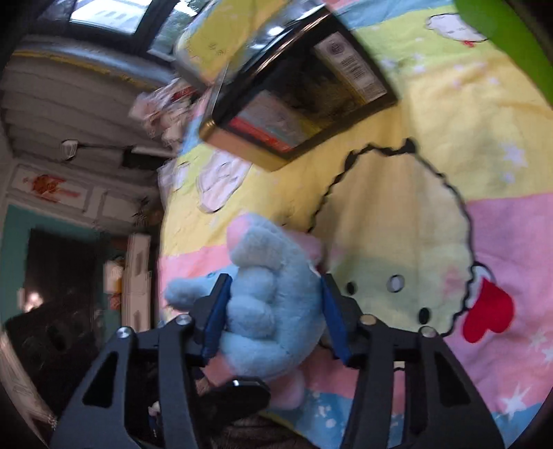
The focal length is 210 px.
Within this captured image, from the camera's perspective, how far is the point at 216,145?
169 mm

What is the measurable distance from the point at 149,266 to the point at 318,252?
2.203m

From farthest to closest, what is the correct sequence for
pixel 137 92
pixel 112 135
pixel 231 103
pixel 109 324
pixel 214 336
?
pixel 109 324 → pixel 112 135 → pixel 137 92 → pixel 231 103 → pixel 214 336

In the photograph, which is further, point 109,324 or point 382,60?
point 109,324

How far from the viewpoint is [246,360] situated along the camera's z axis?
8.1cm

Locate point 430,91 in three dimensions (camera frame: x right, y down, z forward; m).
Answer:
(0.115, -0.102, 0.103)

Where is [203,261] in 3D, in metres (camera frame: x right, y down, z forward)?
(-0.104, 0.048, 0.280)

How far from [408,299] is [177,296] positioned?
5.10 inches

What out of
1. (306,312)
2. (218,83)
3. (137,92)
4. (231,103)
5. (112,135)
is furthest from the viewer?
(112,135)

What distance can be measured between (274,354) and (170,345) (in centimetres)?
4.9

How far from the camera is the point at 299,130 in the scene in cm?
15.4

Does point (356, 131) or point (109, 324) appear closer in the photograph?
point (356, 131)

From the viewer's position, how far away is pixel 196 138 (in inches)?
17.27

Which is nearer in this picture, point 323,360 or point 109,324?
point 323,360

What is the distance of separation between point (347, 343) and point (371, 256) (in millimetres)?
67

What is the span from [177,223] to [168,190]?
0.281m

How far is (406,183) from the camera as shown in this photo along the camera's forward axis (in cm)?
11.4

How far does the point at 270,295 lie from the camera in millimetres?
99

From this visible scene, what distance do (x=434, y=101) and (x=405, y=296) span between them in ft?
0.446

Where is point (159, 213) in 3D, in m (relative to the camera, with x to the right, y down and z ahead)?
(-1.292, -0.144, 2.054)

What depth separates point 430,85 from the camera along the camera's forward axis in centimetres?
10.3

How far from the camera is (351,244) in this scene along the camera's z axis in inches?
5.29

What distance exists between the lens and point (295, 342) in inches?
3.70
